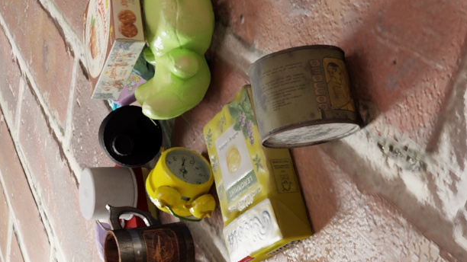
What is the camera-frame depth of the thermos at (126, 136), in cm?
99.7
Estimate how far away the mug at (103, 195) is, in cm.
107.2
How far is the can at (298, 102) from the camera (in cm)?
64.2
